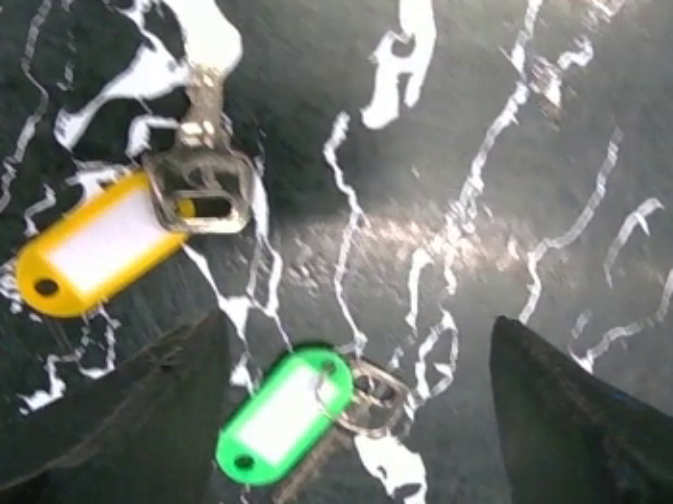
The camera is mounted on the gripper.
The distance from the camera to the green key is 0.213m.
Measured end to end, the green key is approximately 0.049m.
